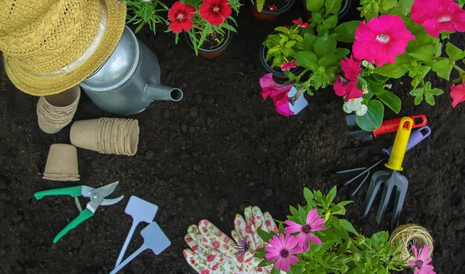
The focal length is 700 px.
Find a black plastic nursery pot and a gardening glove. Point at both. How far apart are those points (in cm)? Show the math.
Black plastic nursery pot: pixel (214, 50), depth ≈ 152.3 cm
Gardening glove: pixel (253, 226), depth ≈ 159.3 cm
Offset across the image ≈ 39.8 cm
Depth offset = 159.3 − 152.3 = 7.0 cm
Straight-line distance = √(offset across the image² + depth offset²) = √(39.8² + 7.0²) = 40.4 cm
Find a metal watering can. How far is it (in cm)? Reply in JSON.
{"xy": [128, 79], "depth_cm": 141.5}
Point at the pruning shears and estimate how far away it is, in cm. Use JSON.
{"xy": [90, 206], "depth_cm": 156.6}
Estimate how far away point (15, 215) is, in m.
1.578
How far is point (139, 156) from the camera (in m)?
1.599
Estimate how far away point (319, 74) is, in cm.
130.9
